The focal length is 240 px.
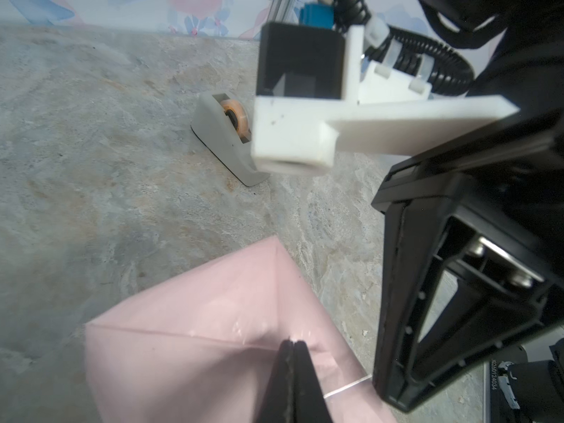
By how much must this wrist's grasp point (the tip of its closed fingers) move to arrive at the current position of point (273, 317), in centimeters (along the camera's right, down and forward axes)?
(-0.9, -1.0, 0.9)

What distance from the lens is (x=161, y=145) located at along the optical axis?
30.1cm

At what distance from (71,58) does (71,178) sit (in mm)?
179

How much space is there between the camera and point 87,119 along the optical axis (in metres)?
0.28

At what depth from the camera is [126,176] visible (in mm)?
261

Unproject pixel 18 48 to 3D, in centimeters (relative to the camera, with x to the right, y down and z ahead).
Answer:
(-29.6, -17.2, 29.0)

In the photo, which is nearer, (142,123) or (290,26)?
(290,26)

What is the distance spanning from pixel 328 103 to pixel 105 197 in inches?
9.65

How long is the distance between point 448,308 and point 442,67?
0.345 ft

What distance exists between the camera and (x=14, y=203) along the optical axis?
0.682ft

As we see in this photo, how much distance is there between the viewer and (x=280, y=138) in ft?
0.27

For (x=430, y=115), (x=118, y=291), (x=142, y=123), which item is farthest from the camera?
(x=142, y=123)

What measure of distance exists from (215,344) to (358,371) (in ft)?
0.21

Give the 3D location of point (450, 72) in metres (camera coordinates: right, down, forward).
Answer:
(0.074, -0.057, 0.101)

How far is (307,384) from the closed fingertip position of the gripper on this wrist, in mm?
25

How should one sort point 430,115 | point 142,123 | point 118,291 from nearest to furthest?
point 430,115 → point 118,291 → point 142,123

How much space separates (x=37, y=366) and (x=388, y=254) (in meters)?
0.23

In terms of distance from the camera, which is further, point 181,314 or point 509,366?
point 509,366

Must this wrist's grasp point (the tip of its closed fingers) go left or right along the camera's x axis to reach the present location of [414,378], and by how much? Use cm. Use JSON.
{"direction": "right", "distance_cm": 5.0}

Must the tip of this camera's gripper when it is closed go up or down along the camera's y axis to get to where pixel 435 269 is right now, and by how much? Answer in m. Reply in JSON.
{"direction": "up", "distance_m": 0.032}

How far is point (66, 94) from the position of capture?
28.4 cm

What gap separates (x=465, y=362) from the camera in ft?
0.30

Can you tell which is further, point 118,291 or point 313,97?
point 118,291

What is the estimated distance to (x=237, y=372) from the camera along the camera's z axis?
0.09 meters

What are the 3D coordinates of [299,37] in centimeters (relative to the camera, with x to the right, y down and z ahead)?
(0.6, -5.6, 8.3)

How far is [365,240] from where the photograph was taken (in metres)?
0.37

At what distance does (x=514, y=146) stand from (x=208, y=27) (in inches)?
24.26
